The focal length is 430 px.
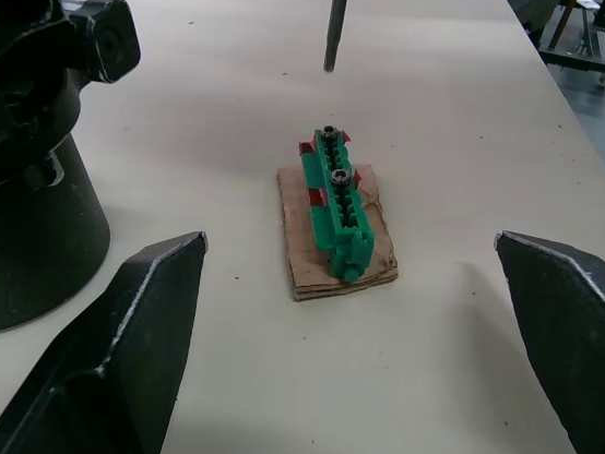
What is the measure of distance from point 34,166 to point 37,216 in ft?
0.045

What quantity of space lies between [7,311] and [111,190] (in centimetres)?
5.0

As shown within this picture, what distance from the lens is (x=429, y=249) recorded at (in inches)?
4.61

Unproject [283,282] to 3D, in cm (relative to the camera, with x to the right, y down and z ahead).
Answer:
(-0.5, 1.4, 10.9)

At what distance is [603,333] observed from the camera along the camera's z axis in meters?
0.063

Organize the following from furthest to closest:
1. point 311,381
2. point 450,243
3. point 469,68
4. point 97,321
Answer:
point 469,68, point 450,243, point 311,381, point 97,321

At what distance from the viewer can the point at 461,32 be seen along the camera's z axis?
9.15 inches

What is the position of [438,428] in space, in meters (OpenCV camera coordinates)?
(0.027, 0.039, 0.084)

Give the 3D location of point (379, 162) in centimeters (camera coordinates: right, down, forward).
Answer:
(2.6, -2.2, 14.5)

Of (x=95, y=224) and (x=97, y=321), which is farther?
(x=95, y=224)

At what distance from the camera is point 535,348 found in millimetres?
85

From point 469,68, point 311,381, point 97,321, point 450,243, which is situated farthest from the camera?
point 469,68

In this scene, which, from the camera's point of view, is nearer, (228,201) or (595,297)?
(595,297)

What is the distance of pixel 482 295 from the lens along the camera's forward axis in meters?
0.106

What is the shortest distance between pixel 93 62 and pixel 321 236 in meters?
0.059

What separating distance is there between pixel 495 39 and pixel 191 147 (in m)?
0.176

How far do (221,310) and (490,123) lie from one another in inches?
4.96

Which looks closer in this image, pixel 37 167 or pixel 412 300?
pixel 37 167

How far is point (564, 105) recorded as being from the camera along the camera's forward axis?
0.577 ft

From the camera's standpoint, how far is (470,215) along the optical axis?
0.415 ft

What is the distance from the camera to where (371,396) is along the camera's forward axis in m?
0.089

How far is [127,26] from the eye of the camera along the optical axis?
0.077m

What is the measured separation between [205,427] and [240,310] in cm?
2.7
